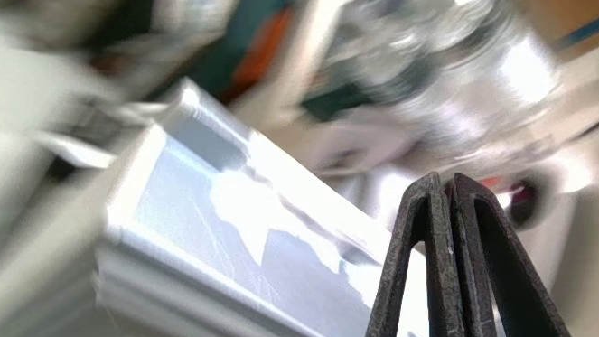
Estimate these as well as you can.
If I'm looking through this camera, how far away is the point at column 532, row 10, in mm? 569 mm
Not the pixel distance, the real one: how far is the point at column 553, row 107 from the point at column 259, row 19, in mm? 908 mm
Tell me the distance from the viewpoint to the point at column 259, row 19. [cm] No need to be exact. 136 cm
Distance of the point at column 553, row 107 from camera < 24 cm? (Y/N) N
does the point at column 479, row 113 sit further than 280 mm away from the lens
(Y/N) Y
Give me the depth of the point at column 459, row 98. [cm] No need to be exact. 56 cm
